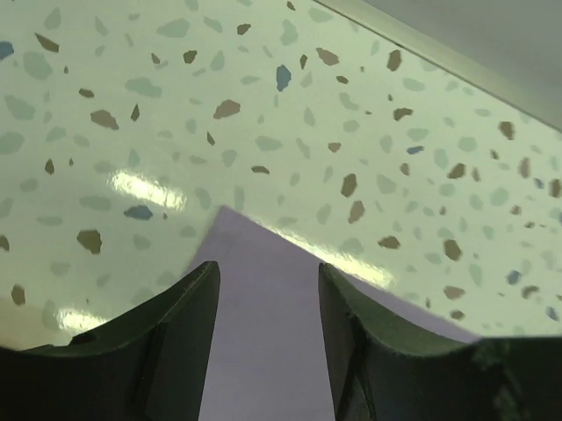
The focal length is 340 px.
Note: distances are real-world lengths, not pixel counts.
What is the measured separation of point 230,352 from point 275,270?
7.1 cm

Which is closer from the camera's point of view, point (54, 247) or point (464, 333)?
point (54, 247)

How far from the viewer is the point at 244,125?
27.0 centimetres

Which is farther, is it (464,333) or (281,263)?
(464,333)

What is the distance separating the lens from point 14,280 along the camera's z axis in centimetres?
23.4

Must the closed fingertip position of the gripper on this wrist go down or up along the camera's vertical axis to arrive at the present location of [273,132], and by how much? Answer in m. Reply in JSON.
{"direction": "up", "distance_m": 0.090}

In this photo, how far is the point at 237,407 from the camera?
26.2 cm

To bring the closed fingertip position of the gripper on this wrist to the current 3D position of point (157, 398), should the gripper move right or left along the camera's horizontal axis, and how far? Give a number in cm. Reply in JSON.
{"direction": "left", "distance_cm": 2.0}

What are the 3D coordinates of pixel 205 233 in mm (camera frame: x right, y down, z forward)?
(-62, 16, 262)

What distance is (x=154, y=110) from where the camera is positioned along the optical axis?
25.7cm

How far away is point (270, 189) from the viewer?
273 millimetres

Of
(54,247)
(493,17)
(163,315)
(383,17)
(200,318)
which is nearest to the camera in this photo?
(163,315)

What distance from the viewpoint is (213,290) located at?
134 mm

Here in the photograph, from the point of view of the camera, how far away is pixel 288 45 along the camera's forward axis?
0.917 feet

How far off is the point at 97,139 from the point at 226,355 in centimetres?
18.8

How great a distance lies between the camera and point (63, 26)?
246 millimetres

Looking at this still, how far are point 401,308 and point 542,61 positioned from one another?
0.245 m

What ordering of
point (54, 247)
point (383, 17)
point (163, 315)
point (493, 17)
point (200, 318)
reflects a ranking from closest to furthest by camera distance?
point (163, 315) → point (200, 318) → point (54, 247) → point (493, 17) → point (383, 17)

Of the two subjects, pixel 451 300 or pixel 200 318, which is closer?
pixel 200 318

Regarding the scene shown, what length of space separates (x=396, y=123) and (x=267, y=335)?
0.684ft

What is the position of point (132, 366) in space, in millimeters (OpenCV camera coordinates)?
(-28, 28, 62)

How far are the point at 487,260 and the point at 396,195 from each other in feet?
0.356

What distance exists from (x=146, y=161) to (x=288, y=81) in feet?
0.424

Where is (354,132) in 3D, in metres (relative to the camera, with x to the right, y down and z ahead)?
(0.057, -0.069, 0.289)

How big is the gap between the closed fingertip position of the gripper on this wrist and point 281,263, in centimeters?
12.5

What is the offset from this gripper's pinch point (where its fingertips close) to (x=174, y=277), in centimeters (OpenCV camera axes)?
(-7.6, 2.4, 10.8)

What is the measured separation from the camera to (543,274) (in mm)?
323
